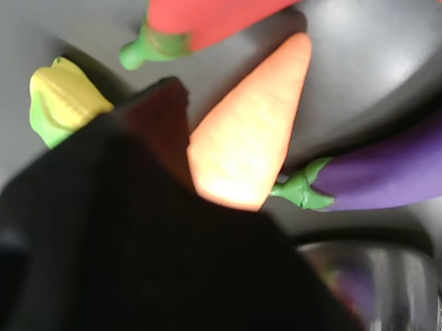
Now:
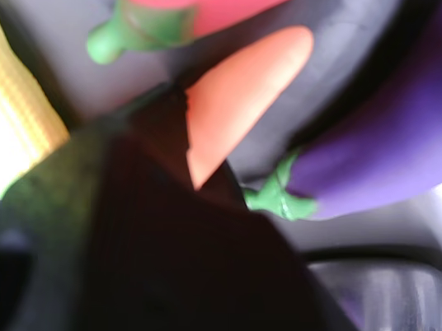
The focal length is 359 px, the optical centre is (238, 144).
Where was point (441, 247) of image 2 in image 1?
[428, 233]
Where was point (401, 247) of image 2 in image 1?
[389, 227]
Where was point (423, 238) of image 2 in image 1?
[409, 219]
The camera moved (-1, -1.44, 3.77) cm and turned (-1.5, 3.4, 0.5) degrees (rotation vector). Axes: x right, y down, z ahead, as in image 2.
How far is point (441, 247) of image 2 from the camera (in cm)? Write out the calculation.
In image 1: (428, 233)
Lens distortion: too large to triangulate
Depth ~ 20.9 cm
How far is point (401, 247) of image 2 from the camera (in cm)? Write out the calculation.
In image 1: (389, 227)
Lens distortion: too large to triangulate
Depth ~ 20.8 cm
